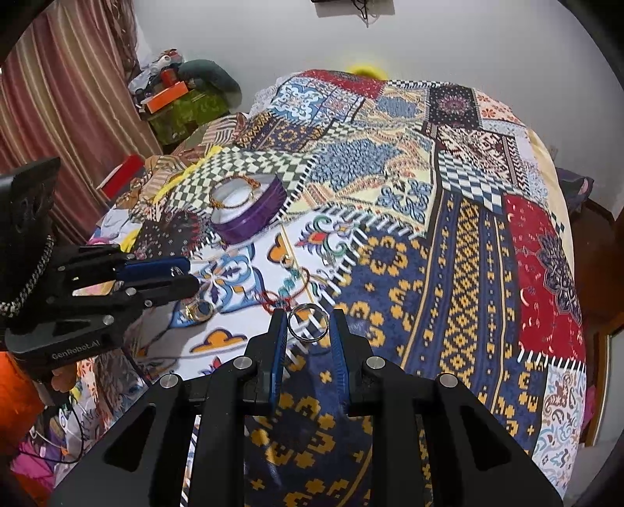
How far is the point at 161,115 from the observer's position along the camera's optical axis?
3.935ft

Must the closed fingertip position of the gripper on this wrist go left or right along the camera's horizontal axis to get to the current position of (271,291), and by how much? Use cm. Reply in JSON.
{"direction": "left", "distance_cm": 2.6}

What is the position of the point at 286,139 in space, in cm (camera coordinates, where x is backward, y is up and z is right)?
(-46.4, 24.8, -3.6)

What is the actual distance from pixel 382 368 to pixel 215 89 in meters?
1.86

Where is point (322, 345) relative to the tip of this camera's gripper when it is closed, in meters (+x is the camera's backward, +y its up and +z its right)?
(-0.013, -0.017, 0.010)

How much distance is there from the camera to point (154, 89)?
1055 millimetres

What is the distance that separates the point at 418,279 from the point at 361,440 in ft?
0.40

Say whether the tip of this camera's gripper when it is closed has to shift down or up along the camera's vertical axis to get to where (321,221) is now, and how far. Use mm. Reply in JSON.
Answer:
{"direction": "up", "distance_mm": 69}

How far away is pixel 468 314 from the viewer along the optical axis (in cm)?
14.5

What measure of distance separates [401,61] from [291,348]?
4.627 ft

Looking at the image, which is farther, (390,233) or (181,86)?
(181,86)

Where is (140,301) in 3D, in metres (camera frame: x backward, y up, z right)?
(-0.120, -0.027, -0.099)

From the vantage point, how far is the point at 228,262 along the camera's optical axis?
0.696ft

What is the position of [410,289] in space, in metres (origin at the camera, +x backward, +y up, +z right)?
(-0.162, -0.023, 0.077)

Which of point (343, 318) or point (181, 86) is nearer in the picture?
point (343, 318)

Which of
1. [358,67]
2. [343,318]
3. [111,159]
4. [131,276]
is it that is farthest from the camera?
[111,159]

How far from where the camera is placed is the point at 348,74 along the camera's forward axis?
60.8cm

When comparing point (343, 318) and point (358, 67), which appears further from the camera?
point (358, 67)

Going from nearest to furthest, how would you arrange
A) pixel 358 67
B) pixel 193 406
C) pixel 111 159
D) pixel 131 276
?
pixel 193 406, pixel 131 276, pixel 358 67, pixel 111 159

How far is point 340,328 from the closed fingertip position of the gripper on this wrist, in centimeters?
3.2

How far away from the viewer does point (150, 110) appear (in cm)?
107.7

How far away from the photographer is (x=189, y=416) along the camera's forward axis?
0.06 m

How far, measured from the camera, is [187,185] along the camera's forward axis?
386 mm

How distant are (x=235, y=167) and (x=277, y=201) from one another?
15.2 centimetres

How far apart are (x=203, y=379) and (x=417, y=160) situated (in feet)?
1.02

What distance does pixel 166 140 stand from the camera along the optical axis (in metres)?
1.43

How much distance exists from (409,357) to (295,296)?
91 millimetres
